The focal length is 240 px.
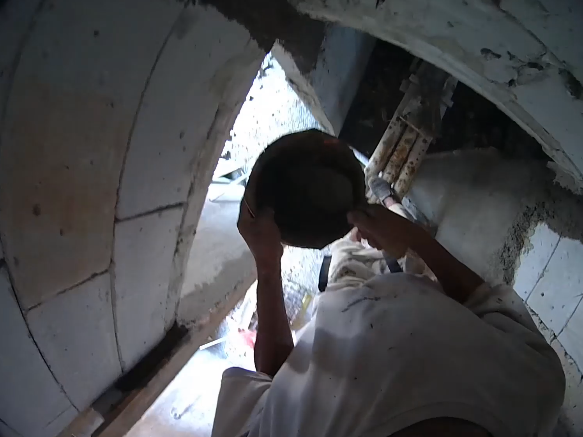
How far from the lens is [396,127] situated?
1240 mm

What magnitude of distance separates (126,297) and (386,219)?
1.796 ft

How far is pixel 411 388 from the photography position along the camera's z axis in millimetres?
154

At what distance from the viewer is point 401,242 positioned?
396 millimetres

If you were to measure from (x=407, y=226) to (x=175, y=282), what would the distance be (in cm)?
60.1

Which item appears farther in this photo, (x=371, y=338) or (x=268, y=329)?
(x=268, y=329)

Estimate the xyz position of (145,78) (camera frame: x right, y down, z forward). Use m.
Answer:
(-0.196, -0.187, 0.236)

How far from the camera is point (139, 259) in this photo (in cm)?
41.0

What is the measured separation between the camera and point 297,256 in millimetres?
3094

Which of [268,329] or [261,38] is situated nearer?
[268,329]

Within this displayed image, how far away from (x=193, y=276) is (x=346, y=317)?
87.7 cm

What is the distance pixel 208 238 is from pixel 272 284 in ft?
3.69

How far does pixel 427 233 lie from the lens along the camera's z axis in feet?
1.20

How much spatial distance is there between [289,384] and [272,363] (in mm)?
114

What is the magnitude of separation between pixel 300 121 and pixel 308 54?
239.4cm

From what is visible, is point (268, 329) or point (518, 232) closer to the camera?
point (268, 329)

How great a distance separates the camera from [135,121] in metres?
0.26

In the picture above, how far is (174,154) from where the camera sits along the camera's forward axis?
38.6cm

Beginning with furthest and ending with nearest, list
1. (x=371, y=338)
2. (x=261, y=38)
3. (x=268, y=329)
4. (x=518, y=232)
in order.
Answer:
(x=518, y=232)
(x=261, y=38)
(x=268, y=329)
(x=371, y=338)

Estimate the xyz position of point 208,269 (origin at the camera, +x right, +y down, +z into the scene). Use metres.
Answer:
(-0.413, 0.252, 1.124)

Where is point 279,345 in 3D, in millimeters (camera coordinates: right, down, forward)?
(-22, 215, 366)

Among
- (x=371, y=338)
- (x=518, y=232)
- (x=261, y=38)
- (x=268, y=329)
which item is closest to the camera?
(x=371, y=338)

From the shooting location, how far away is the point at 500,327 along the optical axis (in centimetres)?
18.1
